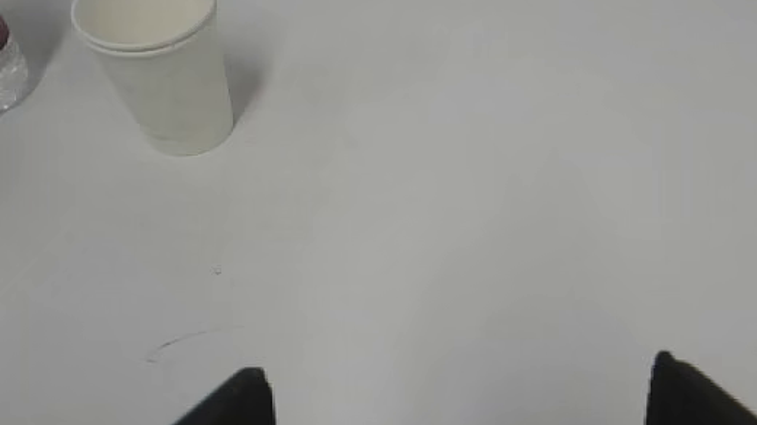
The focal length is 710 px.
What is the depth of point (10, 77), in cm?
44.5
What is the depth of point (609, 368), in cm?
36.3
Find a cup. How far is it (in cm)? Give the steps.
Position in the image: (157, 56)
Endpoints: (115, 88), (214, 22)
Size in the image = √((214 - 115)² + (88 - 22)²) = 119 px
Real size ≈ 6.5 cm
Distance = focal length × real size / size in the image = 710 × 6.5 / 119 = 38.8 cm
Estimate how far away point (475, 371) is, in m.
0.358
